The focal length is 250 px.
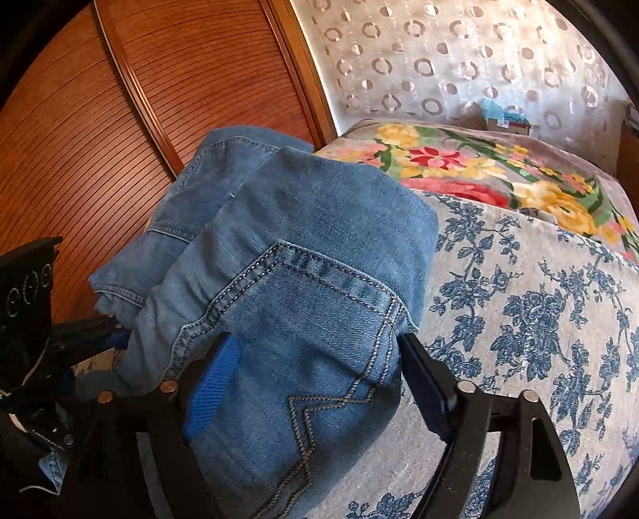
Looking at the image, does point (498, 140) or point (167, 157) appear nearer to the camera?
point (167, 157)

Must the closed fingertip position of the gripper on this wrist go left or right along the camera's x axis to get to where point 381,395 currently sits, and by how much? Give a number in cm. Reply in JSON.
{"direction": "right", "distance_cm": 2.9}

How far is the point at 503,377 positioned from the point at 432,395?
141mm

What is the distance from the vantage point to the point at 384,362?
4.20 inches

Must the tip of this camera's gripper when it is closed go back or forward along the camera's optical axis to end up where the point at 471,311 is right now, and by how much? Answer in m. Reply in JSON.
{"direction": "forward", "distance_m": 0.074}

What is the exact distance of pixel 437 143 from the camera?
0.921 meters

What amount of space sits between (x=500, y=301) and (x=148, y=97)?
3.066ft

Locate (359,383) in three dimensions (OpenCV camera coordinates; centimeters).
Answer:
(2.0, 4.7, 10.5)

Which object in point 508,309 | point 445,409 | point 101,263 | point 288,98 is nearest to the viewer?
point 445,409

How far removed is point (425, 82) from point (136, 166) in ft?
6.170

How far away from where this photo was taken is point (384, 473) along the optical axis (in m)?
0.142

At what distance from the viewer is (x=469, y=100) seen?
1222 millimetres

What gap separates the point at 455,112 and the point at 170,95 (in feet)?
5.965

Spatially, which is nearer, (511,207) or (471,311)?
(471,311)

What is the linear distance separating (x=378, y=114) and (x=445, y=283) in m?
2.093

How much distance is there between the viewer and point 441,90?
50.96 inches

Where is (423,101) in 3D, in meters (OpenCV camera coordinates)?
(0.824, -1.323, 1.454)

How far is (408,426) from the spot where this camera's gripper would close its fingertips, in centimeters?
11.0

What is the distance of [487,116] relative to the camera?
1156 mm

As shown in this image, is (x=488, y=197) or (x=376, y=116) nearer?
(x=488, y=197)

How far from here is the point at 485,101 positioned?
45.23 inches

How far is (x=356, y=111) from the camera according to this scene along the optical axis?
73.10 inches

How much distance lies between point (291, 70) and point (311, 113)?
0.257m

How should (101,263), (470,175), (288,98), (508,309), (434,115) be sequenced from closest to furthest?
1. (508,309)
2. (101,263)
3. (470,175)
4. (288,98)
5. (434,115)

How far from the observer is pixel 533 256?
20.7 cm

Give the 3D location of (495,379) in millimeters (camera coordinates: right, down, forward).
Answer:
(147, 84, 157)

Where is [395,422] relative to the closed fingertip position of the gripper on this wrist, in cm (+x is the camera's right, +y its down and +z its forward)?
(6.1, 7.6, 3.6)
